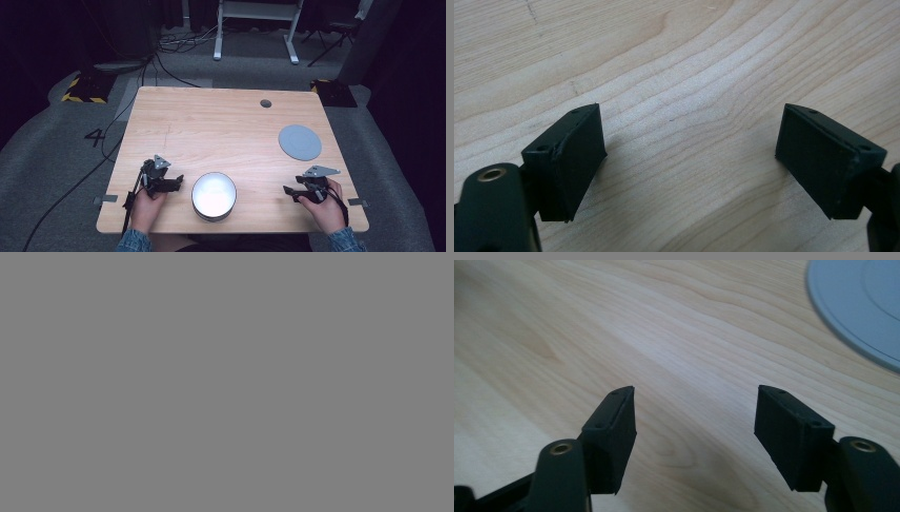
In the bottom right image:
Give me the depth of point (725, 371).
15.2 cm
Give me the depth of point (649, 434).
13.6 cm
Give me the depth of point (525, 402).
14.6 cm
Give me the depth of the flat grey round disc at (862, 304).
16.7 cm
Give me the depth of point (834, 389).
14.5 cm
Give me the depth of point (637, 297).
18.1 cm
